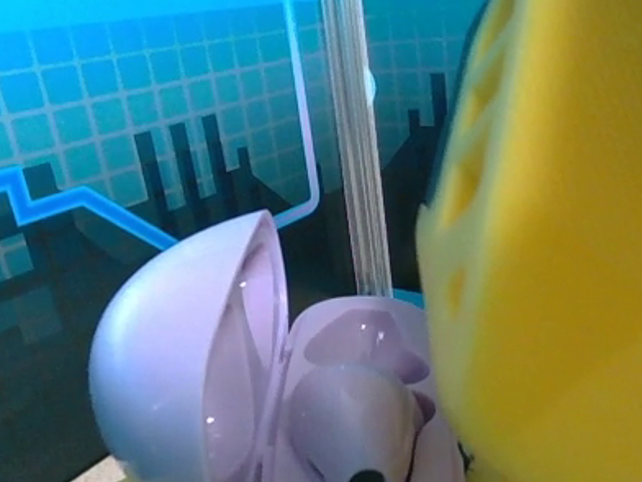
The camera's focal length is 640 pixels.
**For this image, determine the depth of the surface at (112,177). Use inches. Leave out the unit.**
24.5

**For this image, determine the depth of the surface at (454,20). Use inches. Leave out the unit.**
29.0

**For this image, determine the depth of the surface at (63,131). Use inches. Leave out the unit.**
22.8

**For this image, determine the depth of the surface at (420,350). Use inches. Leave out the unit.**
3.2

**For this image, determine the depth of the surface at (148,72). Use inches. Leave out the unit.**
25.1

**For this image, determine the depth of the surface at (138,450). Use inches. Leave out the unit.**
2.2

